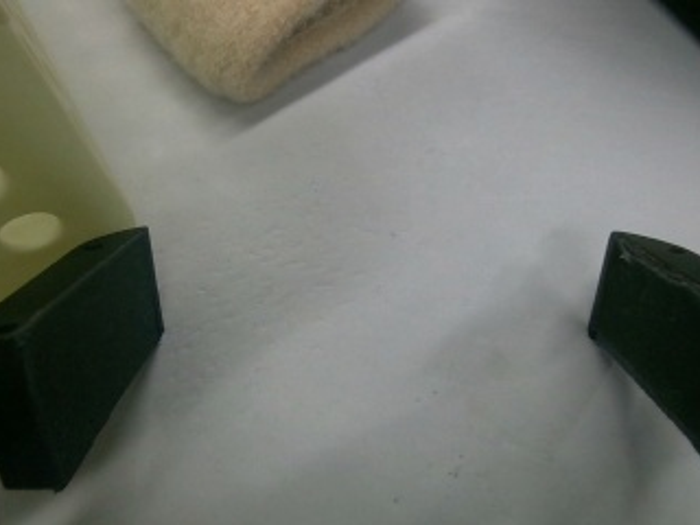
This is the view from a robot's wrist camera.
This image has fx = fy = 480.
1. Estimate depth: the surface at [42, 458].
Its depth is about 6.1 centimetres.
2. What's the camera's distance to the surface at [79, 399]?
It's 6.7 centimetres away.
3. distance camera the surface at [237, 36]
Roughly 10.8 centimetres.
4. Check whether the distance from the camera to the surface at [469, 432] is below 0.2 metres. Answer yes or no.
yes
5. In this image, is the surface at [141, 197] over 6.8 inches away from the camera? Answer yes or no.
no
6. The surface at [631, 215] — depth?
The surface at [631, 215] sits about 11.1 centimetres away.
